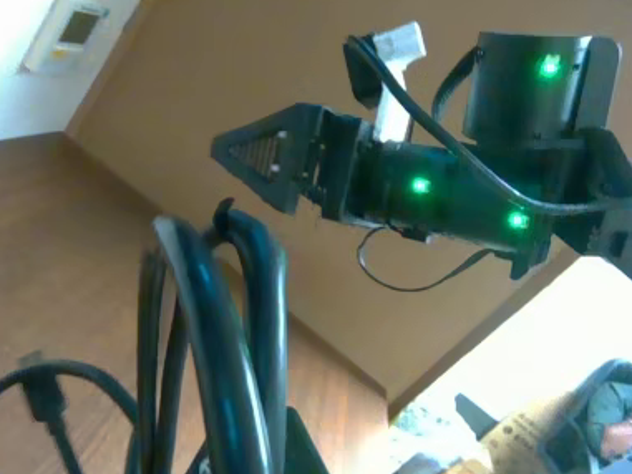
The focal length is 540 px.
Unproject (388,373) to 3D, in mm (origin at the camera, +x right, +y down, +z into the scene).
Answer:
(139, 267, 1061)

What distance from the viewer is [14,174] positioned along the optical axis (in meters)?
0.773

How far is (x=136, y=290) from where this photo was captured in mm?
755

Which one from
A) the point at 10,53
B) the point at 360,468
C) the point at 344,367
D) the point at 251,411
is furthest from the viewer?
the point at 344,367

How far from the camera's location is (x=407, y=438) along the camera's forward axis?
2.594 m

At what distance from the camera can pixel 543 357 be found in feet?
9.800

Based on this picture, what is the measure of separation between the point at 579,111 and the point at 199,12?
781mm

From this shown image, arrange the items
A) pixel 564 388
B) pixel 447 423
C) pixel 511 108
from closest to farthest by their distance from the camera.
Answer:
pixel 511 108
pixel 447 423
pixel 564 388

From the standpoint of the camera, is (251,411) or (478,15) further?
(478,15)

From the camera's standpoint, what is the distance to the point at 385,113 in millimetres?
366

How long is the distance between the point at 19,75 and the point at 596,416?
303.8 cm

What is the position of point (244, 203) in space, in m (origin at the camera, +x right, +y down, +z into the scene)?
(-0.136, -0.064, 1.011)

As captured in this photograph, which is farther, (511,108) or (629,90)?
(629,90)

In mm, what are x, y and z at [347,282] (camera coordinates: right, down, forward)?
(57, 86, 1024)

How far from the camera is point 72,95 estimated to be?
3.082ft

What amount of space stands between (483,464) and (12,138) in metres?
2.757

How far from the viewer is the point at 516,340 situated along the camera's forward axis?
3.001 meters

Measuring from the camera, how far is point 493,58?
1.000 feet

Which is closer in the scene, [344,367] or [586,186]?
[586,186]

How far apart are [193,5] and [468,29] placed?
0.466 m

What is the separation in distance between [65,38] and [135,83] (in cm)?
21.0

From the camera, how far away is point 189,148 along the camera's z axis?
995 mm

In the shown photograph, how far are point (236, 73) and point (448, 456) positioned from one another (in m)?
2.516
